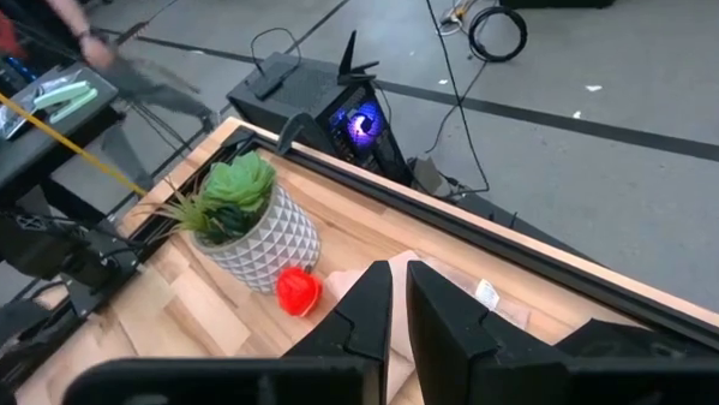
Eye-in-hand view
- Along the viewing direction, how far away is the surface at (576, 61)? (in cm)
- 183.7cm
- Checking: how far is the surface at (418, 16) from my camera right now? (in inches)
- 106.7in
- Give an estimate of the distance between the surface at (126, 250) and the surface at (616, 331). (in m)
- 0.753m
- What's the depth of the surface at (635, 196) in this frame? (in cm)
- 131.9cm
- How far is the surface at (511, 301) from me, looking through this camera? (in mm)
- 426mm
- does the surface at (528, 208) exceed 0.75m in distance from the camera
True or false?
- true
